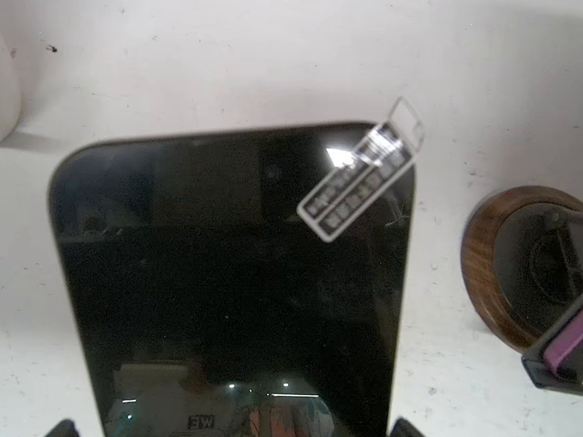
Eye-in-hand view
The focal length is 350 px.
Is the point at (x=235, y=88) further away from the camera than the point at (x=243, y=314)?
yes
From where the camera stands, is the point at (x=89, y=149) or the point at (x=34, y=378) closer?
the point at (x=89, y=149)
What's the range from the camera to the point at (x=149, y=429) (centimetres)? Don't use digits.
eight centimetres
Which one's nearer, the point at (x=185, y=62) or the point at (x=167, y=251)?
the point at (x=167, y=251)
